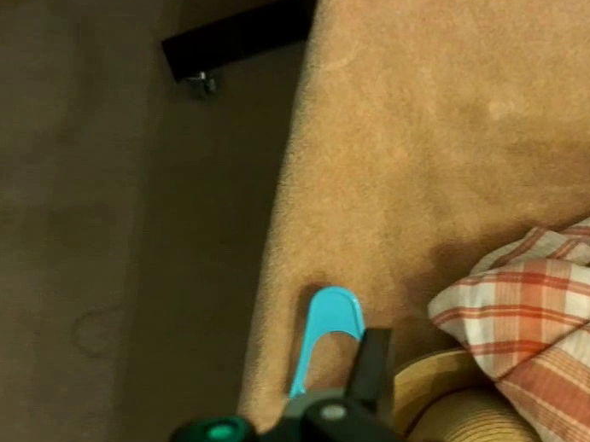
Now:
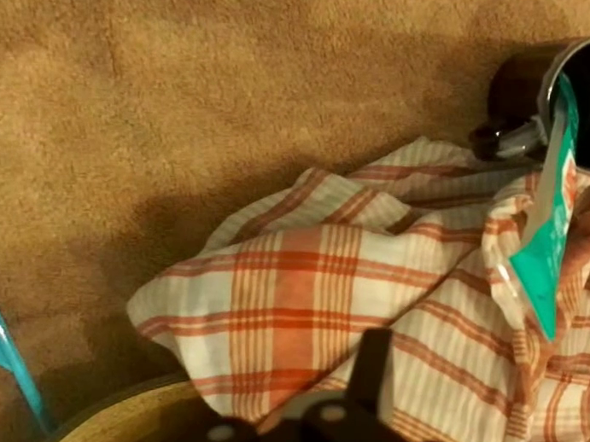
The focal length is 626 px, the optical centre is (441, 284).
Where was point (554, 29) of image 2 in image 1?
out of view
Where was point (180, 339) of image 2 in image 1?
[465, 320]
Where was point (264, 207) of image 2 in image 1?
[507, 250]
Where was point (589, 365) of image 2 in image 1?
out of view
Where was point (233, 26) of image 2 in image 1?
[494, 143]
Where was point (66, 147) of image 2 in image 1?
[398, 213]
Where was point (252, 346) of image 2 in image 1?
[507, 326]
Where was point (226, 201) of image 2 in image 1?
[481, 248]
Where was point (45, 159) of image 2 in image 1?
[386, 220]
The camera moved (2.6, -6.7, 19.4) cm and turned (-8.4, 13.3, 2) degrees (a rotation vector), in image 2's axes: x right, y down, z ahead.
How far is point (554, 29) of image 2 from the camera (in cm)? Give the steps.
Same point in image 1: out of view, so can't triangulate
Depth ≈ 39.9 cm
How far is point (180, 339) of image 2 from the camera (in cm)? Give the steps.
Same point in image 1: (465, 320)
Lens distortion: small
With the camera's turn undone = (465, 320) rotated by (8.4, -13.3, -2) degrees = (317, 229)
Shift in x = 317 − 180 = 137 px
Pixels from centre = 317 − 441 = -124 px
Depth = (focal length × move right − pixels from centre × move ahead) ÷ shift = (626 × 2.6 − (-124) × 19.4) ÷ 137 = (1627.6 − (-2405.6)) ÷ 137 = 4033.2 ÷ 137 = 29.4 cm
